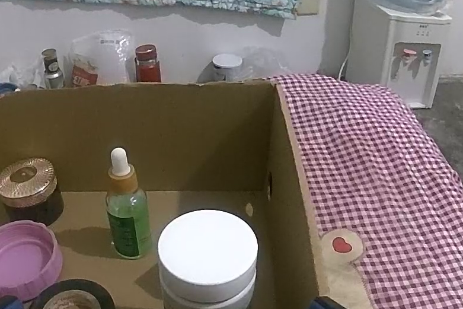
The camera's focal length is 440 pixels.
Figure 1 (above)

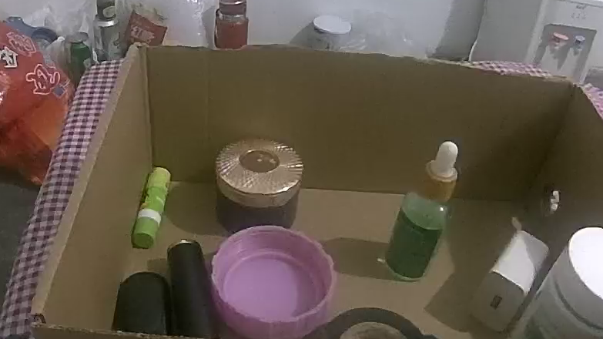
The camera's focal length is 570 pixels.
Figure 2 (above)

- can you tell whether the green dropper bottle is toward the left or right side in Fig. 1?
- left
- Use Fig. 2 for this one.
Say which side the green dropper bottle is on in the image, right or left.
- right
